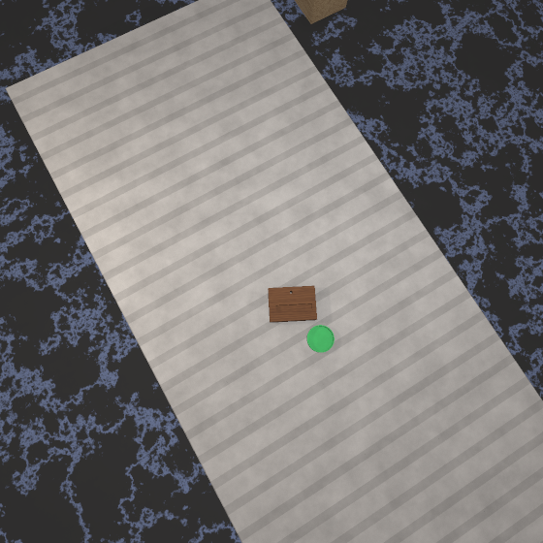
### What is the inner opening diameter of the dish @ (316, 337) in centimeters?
5

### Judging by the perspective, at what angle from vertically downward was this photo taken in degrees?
12

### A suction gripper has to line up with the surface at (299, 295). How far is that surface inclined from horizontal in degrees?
0

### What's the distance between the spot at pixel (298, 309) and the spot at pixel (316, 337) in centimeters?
7

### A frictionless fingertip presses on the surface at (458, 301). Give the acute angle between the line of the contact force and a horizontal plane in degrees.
90

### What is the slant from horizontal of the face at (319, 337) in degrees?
0

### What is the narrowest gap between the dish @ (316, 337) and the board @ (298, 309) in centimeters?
1

